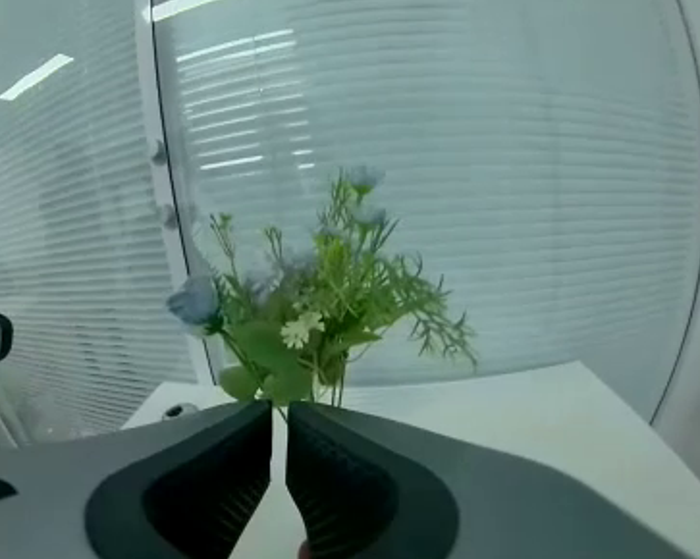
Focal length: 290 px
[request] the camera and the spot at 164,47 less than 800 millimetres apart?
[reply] yep
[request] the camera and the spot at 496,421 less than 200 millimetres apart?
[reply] nope
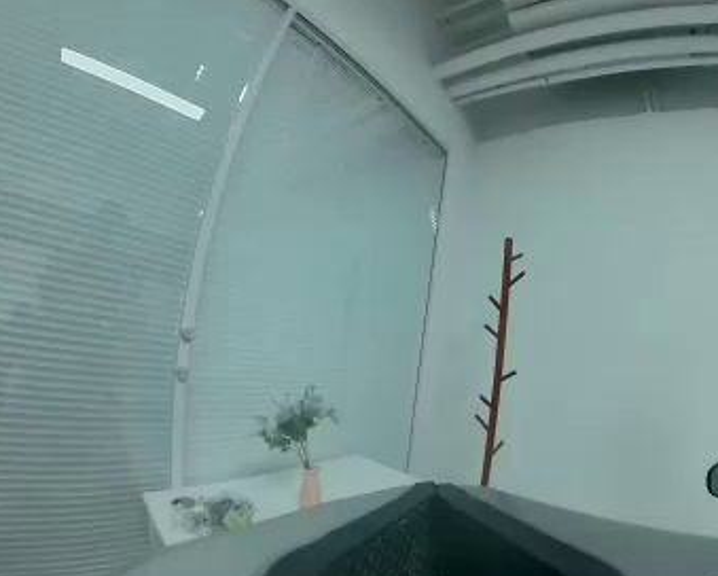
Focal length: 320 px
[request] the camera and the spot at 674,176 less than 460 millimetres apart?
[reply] nope
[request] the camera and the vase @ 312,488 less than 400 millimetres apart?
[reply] nope
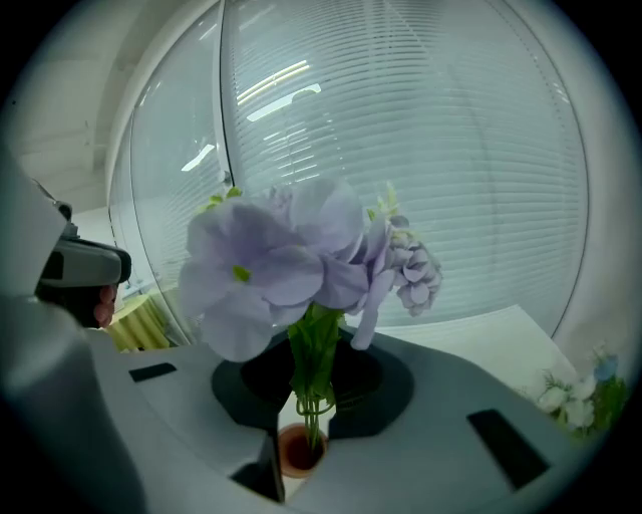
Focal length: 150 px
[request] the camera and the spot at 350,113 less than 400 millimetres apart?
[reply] yep
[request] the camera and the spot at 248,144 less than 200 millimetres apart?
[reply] nope
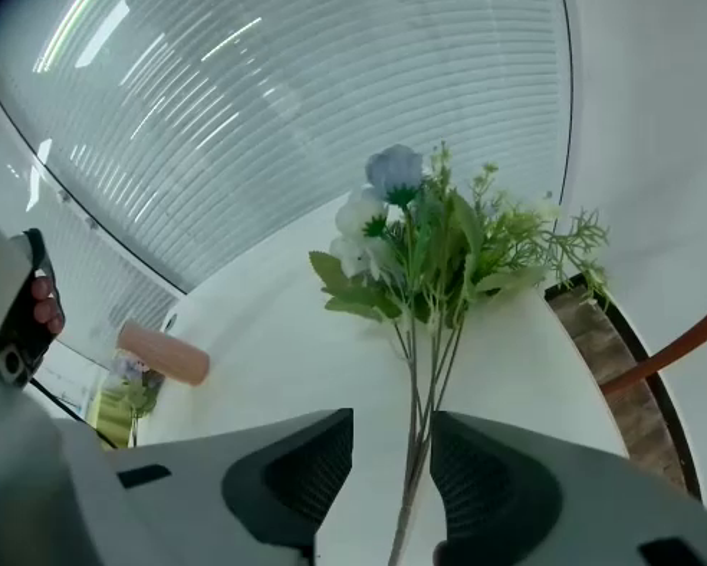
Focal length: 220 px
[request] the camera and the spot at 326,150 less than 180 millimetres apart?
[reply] nope
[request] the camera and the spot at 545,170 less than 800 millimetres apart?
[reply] yep
